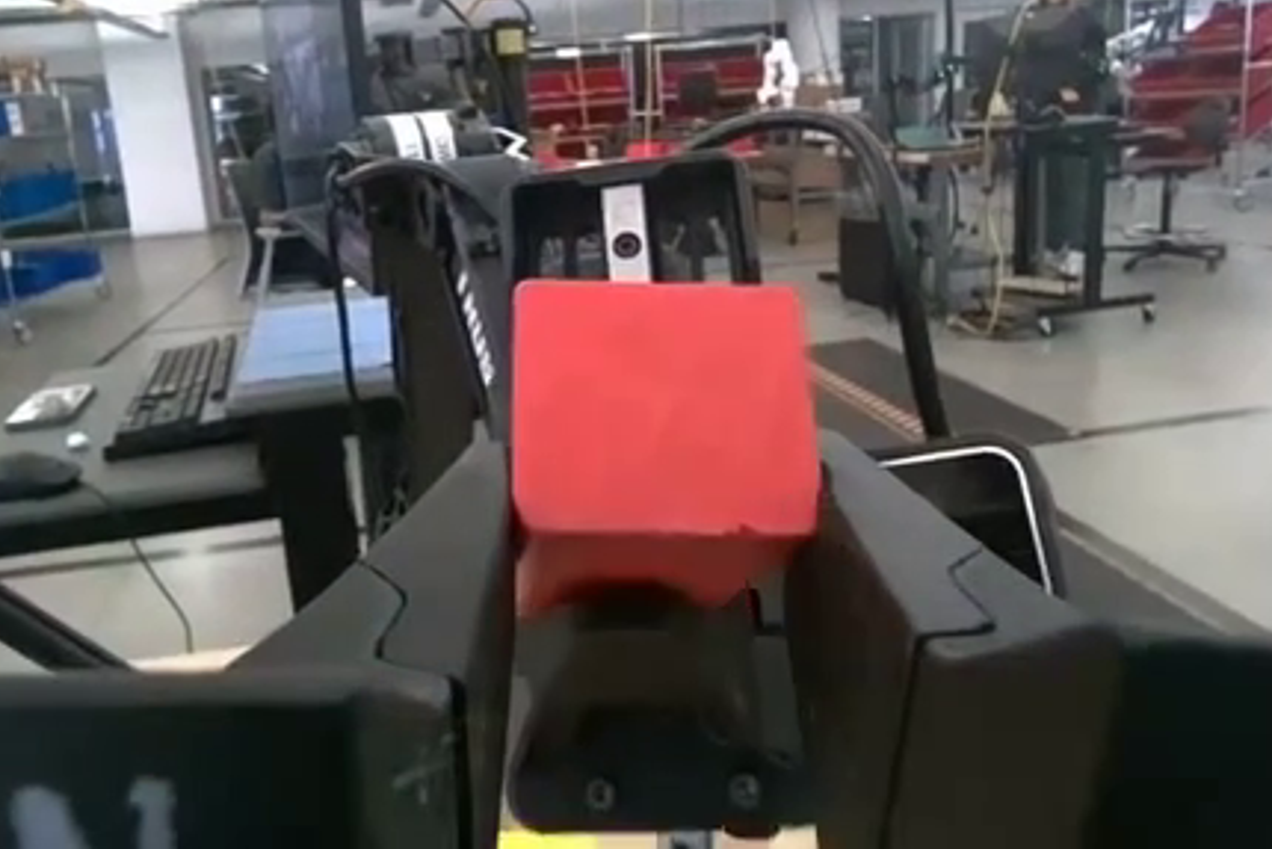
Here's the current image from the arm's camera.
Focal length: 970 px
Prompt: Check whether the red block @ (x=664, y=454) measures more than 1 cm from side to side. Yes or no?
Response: Yes.

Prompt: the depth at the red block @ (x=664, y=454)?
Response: 9.2 cm.

